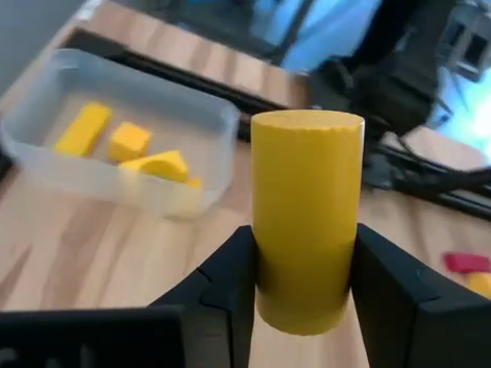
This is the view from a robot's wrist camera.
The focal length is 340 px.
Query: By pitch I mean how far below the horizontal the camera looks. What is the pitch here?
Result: 51°
